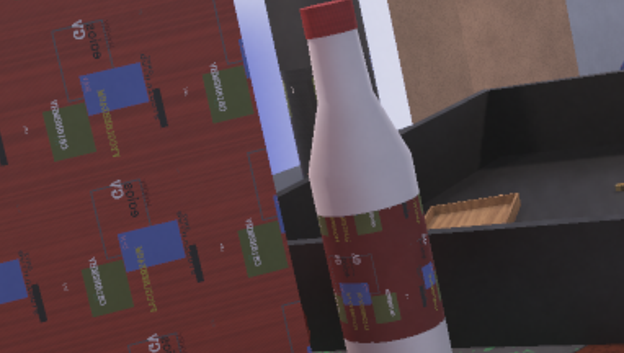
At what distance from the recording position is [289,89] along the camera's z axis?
1296mm

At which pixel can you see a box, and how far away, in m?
(71, 241), 0.683 m

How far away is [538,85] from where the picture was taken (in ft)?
4.684

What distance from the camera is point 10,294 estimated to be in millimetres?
680

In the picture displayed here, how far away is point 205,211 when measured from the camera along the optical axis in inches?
27.37

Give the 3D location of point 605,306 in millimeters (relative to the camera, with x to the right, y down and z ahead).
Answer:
(171, 76, 810)

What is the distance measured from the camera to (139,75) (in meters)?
0.680

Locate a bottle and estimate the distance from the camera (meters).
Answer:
[373,226], 0.761 meters

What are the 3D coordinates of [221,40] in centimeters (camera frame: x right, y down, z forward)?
(-4.6, -6.9, 68.6)

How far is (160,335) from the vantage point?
2.291 feet

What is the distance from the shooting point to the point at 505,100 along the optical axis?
1.450 m

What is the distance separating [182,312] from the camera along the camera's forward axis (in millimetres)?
699
